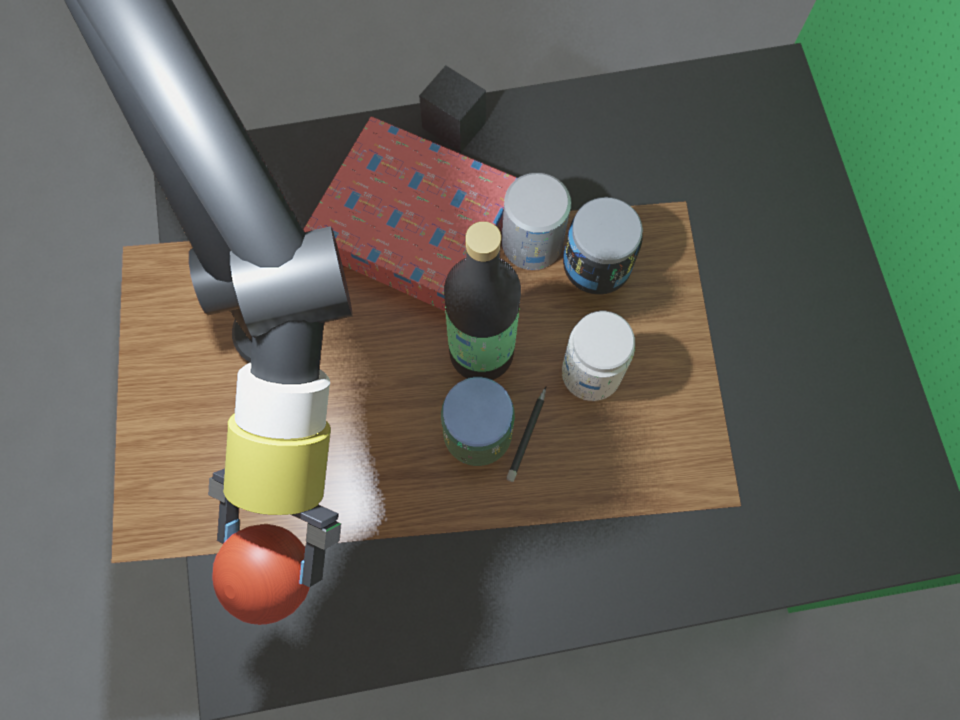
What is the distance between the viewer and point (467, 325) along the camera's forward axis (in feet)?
2.957

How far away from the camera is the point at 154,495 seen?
102.6 cm

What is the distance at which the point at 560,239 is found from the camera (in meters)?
1.061

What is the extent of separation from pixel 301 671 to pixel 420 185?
22.08 inches

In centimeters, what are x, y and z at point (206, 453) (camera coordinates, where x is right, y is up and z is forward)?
(-30.9, -10.6, 104.1)

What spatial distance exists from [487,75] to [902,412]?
1.259 meters

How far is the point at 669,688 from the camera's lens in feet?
5.281

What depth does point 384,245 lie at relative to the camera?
1066 mm

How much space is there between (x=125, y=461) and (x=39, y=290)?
97.4 centimetres

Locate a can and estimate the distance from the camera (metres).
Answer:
(535, 220), 1.013 metres

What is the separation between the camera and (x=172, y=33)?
57.5 centimetres

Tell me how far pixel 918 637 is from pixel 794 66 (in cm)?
104.5

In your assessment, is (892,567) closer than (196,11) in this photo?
Yes

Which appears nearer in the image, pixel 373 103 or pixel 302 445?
pixel 302 445

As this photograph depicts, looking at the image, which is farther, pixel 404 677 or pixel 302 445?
pixel 404 677

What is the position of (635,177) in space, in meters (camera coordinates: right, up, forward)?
(0.195, 0.229, 1.156)

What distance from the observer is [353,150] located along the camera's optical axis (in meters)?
1.105

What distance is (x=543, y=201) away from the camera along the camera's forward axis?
1.021m

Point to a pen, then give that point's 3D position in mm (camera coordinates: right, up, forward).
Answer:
[526, 437], at (52, -87, 1039)
